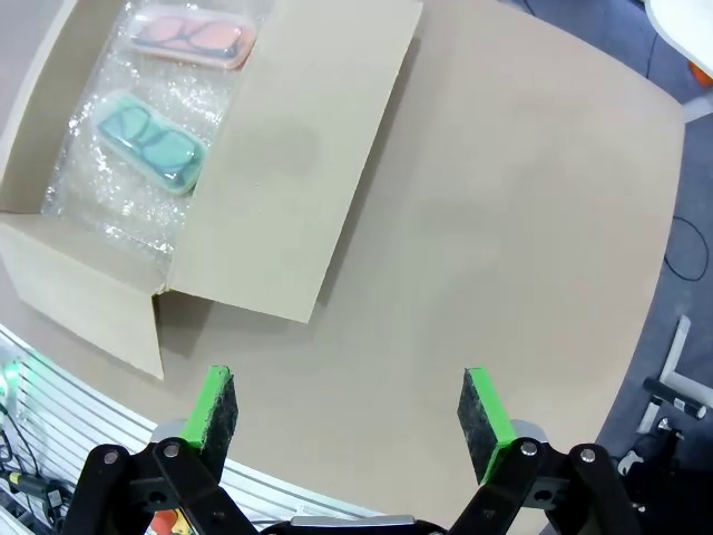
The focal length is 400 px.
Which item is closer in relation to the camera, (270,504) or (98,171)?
(98,171)

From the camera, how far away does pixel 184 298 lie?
40.1 centimetres

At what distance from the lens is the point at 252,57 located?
29.1 cm

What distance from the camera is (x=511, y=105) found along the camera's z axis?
1.234 ft

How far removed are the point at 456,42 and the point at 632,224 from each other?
0.916ft

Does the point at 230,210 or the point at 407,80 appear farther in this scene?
the point at 407,80

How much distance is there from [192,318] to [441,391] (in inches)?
10.70

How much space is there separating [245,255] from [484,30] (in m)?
0.346

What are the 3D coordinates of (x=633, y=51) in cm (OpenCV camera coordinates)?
(109.3, -88.4, 114.9)

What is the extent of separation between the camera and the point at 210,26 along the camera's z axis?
1.172 feet

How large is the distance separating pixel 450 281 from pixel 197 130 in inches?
12.07

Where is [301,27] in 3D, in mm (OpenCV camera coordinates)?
(-48, -212, 298)

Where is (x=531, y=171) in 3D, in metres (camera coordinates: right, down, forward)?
(0.180, -0.107, 0.380)

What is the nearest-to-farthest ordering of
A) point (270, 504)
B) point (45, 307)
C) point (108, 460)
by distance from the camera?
point (108, 460), point (45, 307), point (270, 504)

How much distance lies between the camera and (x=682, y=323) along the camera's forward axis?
48.26 inches

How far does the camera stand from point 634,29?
1.141 metres

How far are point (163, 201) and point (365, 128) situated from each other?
22.8 cm

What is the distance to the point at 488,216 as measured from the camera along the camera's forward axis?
0.384 m

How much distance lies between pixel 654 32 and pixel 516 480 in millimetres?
1932

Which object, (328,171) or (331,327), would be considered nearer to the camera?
(328,171)

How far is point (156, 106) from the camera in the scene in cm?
38.9

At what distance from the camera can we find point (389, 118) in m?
0.382

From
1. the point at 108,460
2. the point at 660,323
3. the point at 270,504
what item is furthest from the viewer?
the point at 660,323
